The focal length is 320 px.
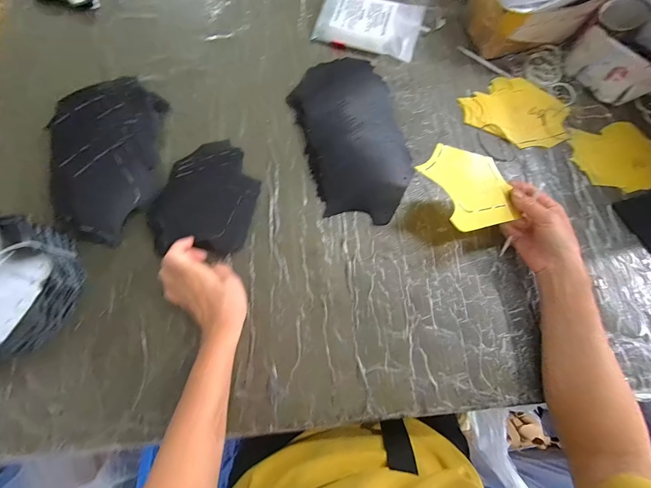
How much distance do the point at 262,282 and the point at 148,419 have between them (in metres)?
0.209

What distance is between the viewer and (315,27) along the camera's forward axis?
53.0cm

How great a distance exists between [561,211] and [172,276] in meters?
0.482

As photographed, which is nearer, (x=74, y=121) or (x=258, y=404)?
(x=258, y=404)

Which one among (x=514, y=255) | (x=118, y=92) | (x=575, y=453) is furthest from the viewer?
(x=118, y=92)

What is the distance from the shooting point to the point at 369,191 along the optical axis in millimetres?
460

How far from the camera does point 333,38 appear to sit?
524 millimetres

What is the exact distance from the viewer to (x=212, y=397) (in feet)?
1.113

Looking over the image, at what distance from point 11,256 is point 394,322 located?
0.449m

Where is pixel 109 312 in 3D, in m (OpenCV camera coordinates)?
(-0.285, 0.090, 0.432)

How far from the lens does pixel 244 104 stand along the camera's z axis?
51.6 centimetres

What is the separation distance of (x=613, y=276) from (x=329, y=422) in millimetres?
424

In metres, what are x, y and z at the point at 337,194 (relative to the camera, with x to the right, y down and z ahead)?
(0.018, -0.073, 0.460)

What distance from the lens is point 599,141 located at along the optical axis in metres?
0.488

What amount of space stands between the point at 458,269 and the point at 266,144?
34.2 cm

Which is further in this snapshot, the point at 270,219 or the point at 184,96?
the point at 184,96

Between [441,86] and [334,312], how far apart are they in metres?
0.401

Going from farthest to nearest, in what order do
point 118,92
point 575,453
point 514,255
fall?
1. point 118,92
2. point 514,255
3. point 575,453

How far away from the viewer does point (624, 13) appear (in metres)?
0.432

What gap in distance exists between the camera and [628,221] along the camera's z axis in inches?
17.08

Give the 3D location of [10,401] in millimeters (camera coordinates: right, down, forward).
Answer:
(-382, 191, 404)

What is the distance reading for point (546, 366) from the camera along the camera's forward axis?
0.377 m

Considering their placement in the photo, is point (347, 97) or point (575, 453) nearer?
point (575, 453)
